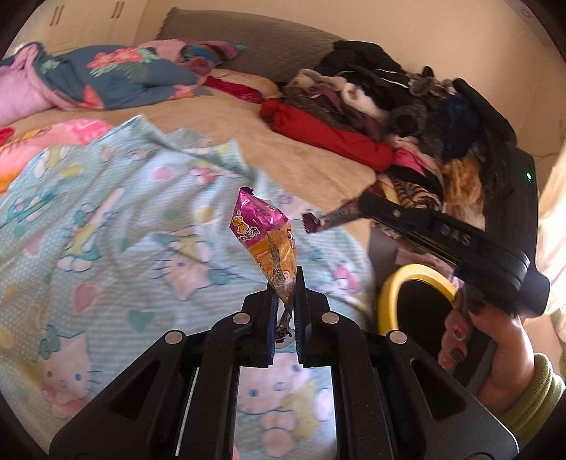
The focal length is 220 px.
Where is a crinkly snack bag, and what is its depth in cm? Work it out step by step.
Pixel: (258, 224)
Endpoints: (251, 255), (291, 227)
Span in the image = sqrt((291 - 251)^2 + (255 - 227)^2) = 49 px
Actual span: about 2.5 cm
Depth = focal length * actual span / span in the image = 220 * 2.5 / 49 = 11.2 cm
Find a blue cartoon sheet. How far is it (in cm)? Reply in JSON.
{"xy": [119, 248], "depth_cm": 18.6}
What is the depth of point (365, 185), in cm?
61.1
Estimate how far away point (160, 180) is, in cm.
27.7
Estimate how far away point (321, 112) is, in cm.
73.2
